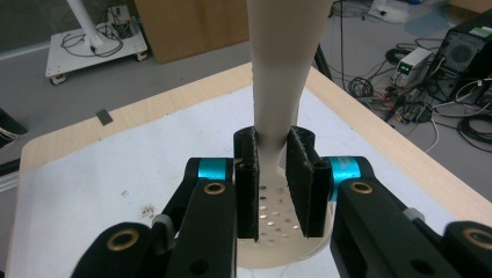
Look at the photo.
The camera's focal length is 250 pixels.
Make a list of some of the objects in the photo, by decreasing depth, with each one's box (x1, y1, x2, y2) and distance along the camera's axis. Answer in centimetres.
1. black cable: [60, 8, 123, 58], 204.4 cm
2. black cable: [396, 43, 419, 51], 178.1 cm
3. white wheeled base: [45, 17, 147, 85], 178.0 cm
4. cardboard box: [136, 0, 248, 64], 174.0 cm
5. black cable: [385, 47, 411, 65], 168.9 cm
6. black cable: [348, 78, 374, 97], 150.4 cm
7. white power supply box: [393, 47, 432, 87], 137.0 cm
8. black computer tower: [426, 9, 492, 103], 118.6 cm

